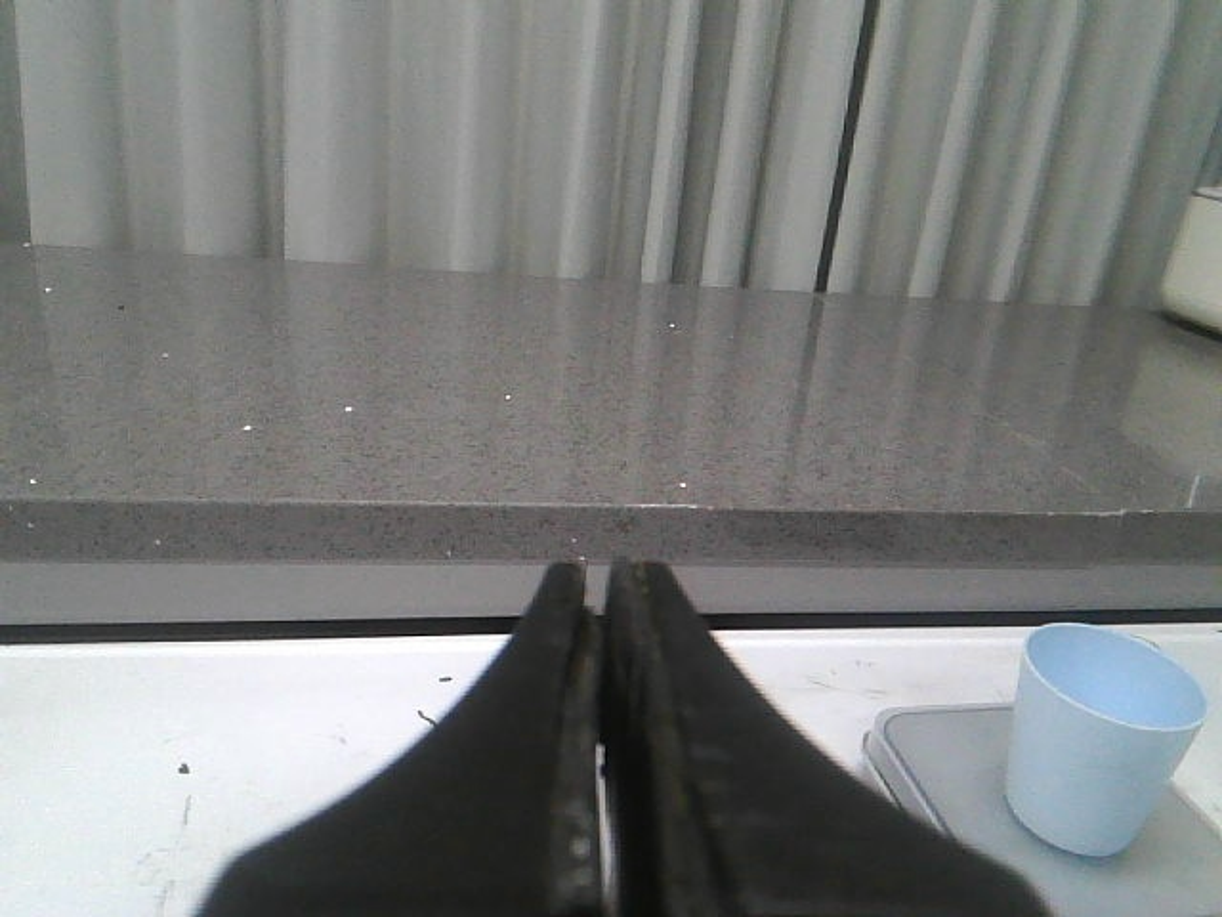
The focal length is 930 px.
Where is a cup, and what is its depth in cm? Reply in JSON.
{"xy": [1096, 759], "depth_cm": 40.4}
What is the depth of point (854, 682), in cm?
60.2
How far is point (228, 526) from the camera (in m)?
0.561
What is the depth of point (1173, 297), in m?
1.233
